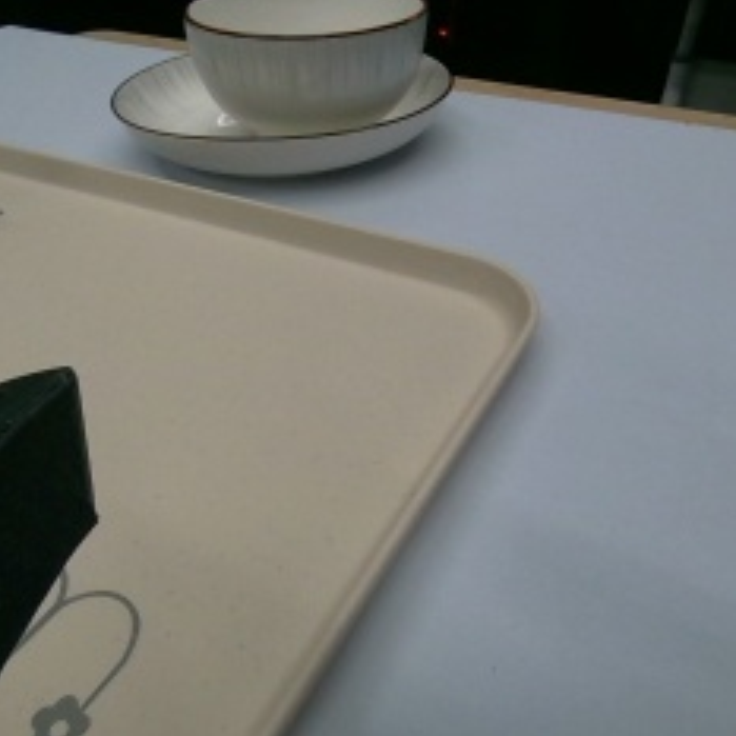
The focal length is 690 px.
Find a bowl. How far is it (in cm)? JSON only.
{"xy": [307, 52], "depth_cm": 28.4}
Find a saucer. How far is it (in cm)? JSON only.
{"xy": [162, 102], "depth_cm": 38.5}
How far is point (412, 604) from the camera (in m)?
0.15
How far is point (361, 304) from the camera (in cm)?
24.1
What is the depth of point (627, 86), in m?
1.61
